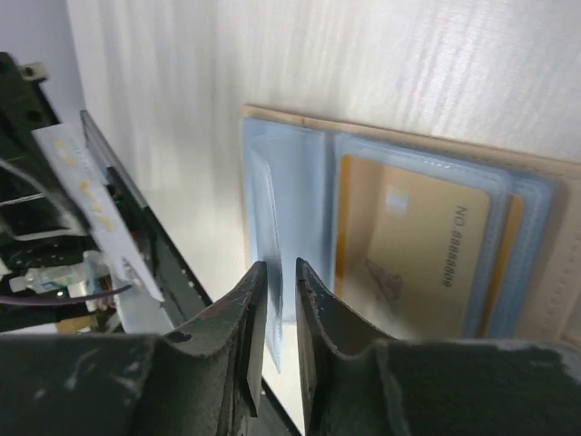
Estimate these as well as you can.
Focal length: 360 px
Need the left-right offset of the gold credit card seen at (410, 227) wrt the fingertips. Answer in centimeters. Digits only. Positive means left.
-4.2

